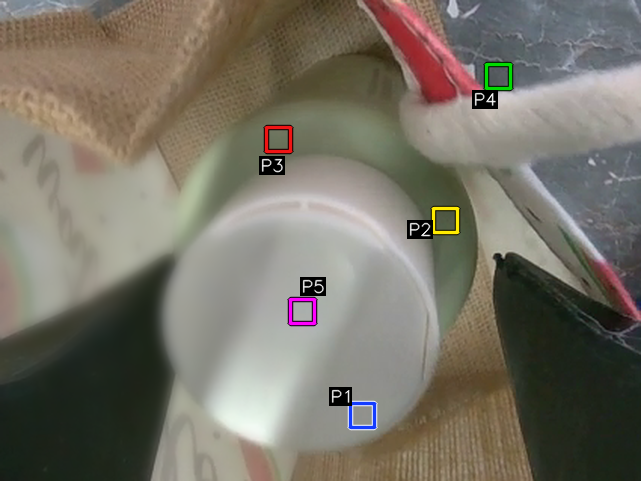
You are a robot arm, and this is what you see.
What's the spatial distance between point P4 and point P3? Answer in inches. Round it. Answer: 6 inches
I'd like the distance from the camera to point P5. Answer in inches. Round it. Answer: 4 inches
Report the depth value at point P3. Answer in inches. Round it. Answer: 5 inches
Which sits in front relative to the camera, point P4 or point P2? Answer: Point P2
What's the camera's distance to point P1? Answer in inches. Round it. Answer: 4 inches
